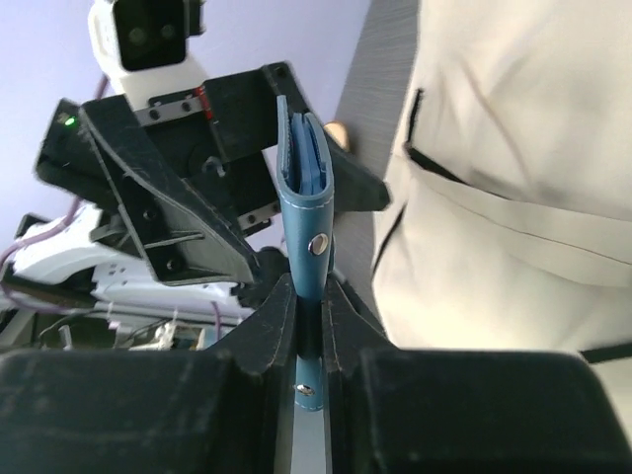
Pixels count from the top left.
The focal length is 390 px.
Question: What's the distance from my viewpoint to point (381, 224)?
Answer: 0.462m

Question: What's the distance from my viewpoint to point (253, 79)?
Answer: 0.244m

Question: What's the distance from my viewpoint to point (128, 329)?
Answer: 0.809m

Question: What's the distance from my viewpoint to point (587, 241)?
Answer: 0.186m

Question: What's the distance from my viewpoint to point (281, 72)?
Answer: 0.246m

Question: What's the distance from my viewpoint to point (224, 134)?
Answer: 0.234m

